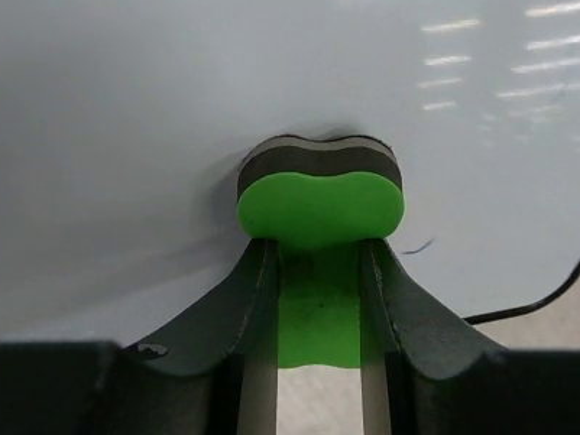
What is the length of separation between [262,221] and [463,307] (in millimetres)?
108

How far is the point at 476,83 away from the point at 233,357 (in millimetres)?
97

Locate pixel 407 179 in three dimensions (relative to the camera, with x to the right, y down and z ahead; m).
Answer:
(0.032, -0.010, 0.154)

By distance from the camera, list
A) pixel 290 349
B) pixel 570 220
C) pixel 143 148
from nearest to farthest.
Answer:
pixel 143 148 → pixel 290 349 → pixel 570 220

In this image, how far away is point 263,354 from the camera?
104 mm

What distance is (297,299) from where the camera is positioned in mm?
152

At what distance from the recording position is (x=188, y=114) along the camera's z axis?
0.421 feet

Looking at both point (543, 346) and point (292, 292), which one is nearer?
point (292, 292)

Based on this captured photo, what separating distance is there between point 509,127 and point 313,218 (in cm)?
6.1

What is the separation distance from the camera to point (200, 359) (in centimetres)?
7.4

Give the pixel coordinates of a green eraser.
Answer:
(320, 205)

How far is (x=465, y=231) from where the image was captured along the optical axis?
0.579 ft

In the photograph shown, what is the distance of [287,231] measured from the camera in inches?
5.49

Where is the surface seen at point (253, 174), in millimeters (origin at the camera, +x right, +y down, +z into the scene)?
(-8, -10, 135)

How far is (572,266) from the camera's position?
0.216m

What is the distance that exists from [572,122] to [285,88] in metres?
0.088

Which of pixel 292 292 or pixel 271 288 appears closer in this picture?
pixel 271 288

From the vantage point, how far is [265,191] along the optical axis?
0.133 metres
